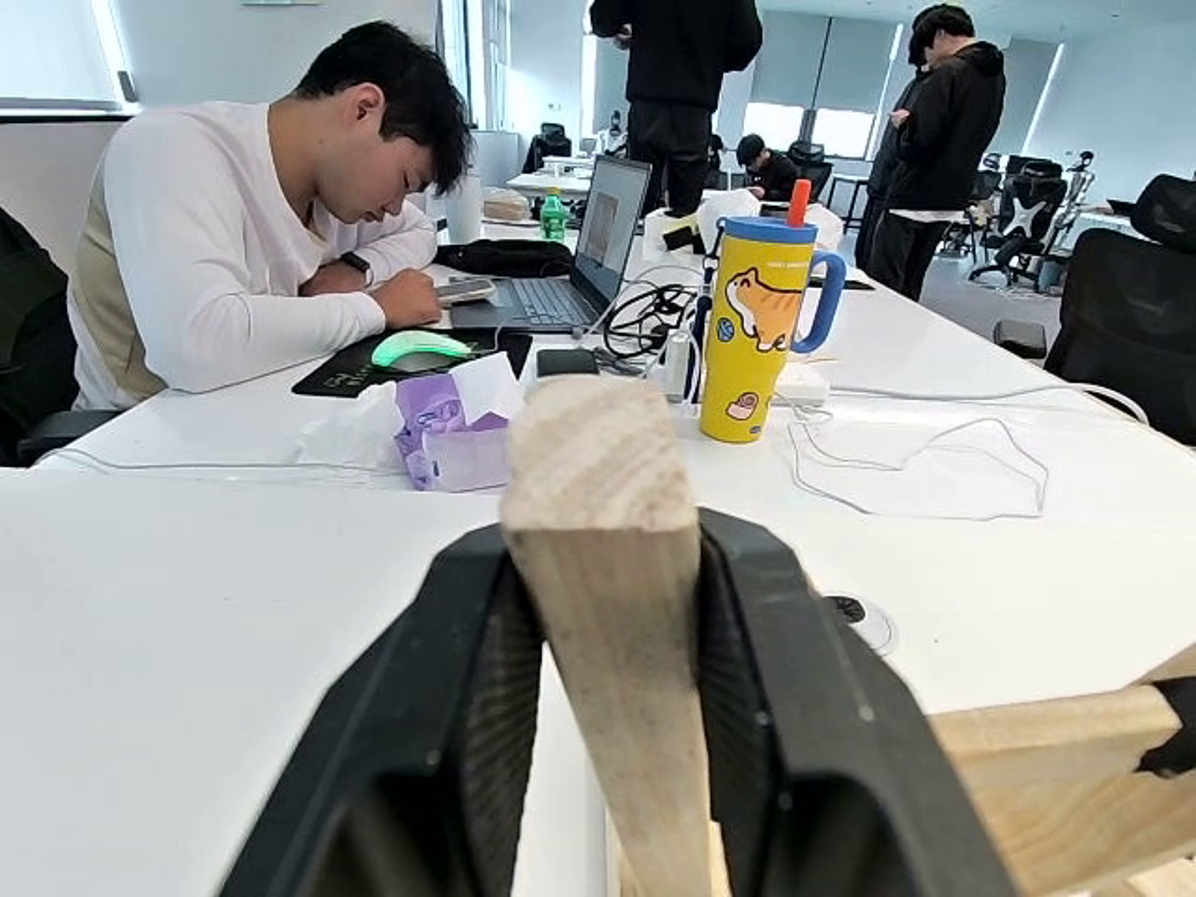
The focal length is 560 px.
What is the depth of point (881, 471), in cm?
55.5
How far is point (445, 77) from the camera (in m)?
0.85
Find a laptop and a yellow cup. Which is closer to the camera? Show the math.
Laptop: at (526, 303), depth ~ 95.1 cm
Yellow cup: at (767, 262), depth ~ 50.5 cm
Depths: 50.5 < 95.1
Closer to the camera: yellow cup
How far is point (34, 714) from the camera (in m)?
0.29
